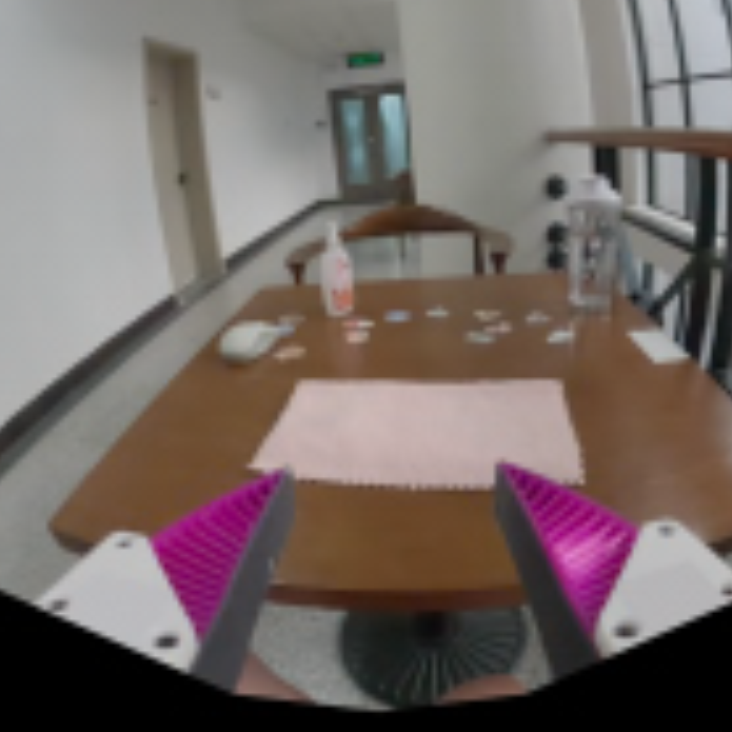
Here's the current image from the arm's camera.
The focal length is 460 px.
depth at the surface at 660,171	472 centimeters.
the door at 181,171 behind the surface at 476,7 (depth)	243 centimeters.
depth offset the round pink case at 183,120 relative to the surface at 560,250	No round pink case visible.
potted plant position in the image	Potted plant not found.
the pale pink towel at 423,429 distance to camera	45 centimeters.
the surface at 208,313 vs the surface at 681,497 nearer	The surface at 681,497.
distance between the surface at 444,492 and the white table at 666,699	White table not visible.
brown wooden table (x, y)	186,481
